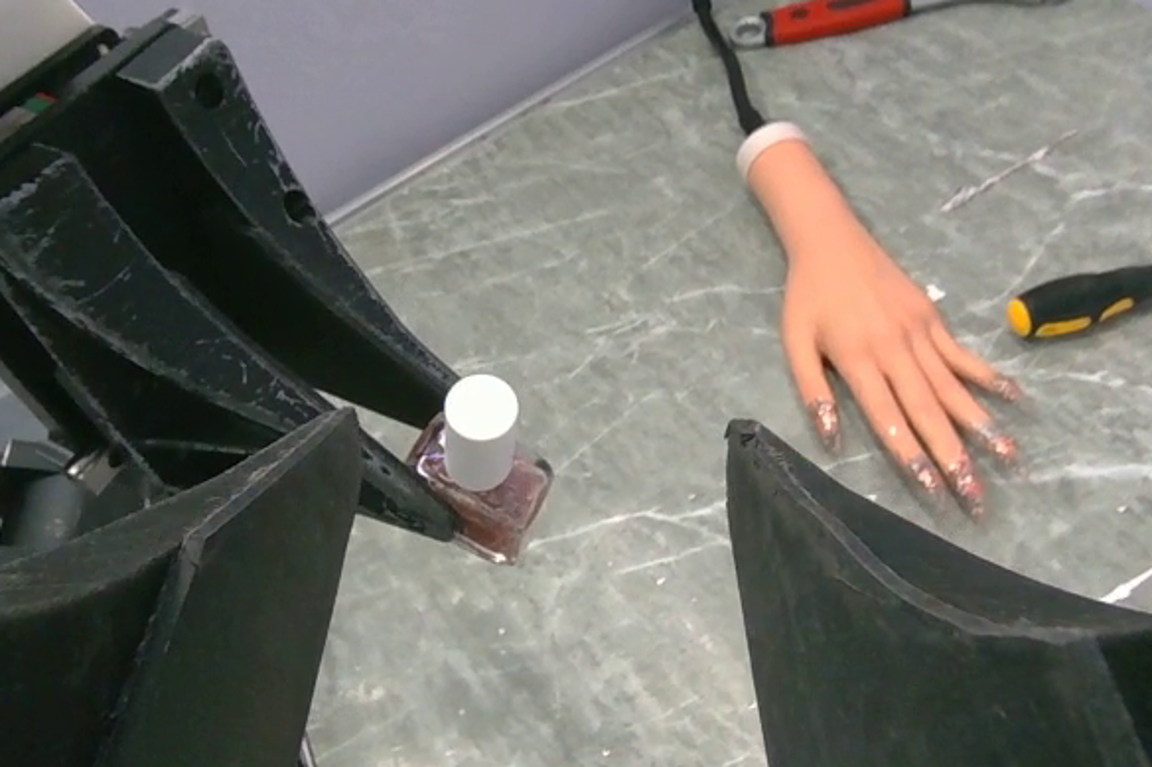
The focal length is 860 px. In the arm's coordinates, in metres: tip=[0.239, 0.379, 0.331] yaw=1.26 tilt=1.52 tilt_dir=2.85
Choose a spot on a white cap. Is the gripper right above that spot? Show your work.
White cap: pixel (484, 409)
Spot straight below the gripper: (746, 764)
Gap right in the image ≈ -0.019 m
Gap up in the image ≈ 0.021 m
Image right, in the arm's axes = (cos(yaw), sin(yaw)) = (cos(1.26), sin(1.26)) = (0.306, 0.952)
Image up, in the arm's axes = (-sin(yaw), cos(yaw)) = (-0.952, 0.306)
Move = gap right · image right + gap up · image up = -0.019 · (0.306, 0.952) + 0.021 · (-0.952, 0.306) = (-0.026, -0.012) m
Goal = tip + move = (0.239, 0.379) + (-0.026, -0.012) = (0.213, 0.367) m
Length of the move = √((-0.026)² + (-0.012)²) = 0.029 m
Lined up (within 0.02 m)? 0.029 ≥ 0.02, so no
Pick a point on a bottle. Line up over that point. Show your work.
Bottle: pixel (484, 472)
Spot straight below the gripper: (746, 764)
Gap right in the image ≈ -0.026 m
Gap up in the image ≈ 0.016 m
Image right, in the arm's axes = (cos(yaw), sin(yaw)) = (cos(1.26), sin(1.26)) = (0.306, 0.952)
Image up, in the arm's axes = (-sin(yaw), cos(yaw)) = (-0.952, 0.306)
Move = gap right · image right + gap up · image up = -0.026 · (0.306, 0.952) + 0.016 · (-0.952, 0.306) = (-0.023, -0.020) m
Goal = tip + move = (0.239, 0.379) + (-0.023, -0.020) = (0.216, 0.359) m
Length of the move = √((-0.023)² + (-0.020)²) = 0.030 m
Lined up before the move (within 0.02 m)? 0.030 ≥ 0.02, so no
